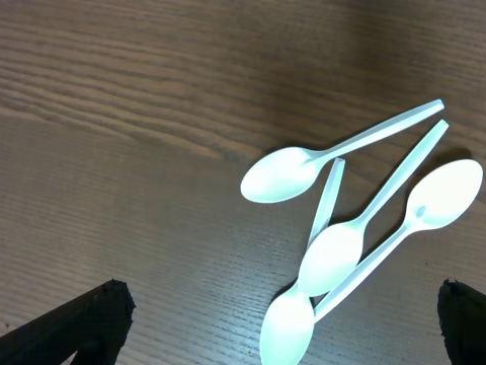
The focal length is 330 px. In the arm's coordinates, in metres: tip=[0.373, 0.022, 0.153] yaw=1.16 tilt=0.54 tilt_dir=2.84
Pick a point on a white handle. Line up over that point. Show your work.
White handle: at (412, 117)
Spot straight below the gripper: (290, 242)
Gap right in the picture ~ 0.093 m
Gap up in the picture ~ 0.099 m
Picture right, in the arm's axes = (cos(yaw), sin(yaw)) = (cos(1.16), sin(1.16)) = (0.399, 0.917)
Picture up, in the arm's axes = (-sin(yaw), cos(yaw)) = (-0.917, 0.399)
Move = gap right * picture right + gap up * picture up = 0.093 * (0.399, 0.917) + 0.099 * (-0.917, 0.399) = (-0.054, 0.125) m
Target = tip + move = (0.373, 0.022) + (-0.054, 0.125) = (0.319, 0.147) m
Distance to move = sqrt((-0.054)**2 + 0.125**2) = 0.136 m
Lined up to begin with (within 0.02 m)? 0.136 >= 0.02, so no
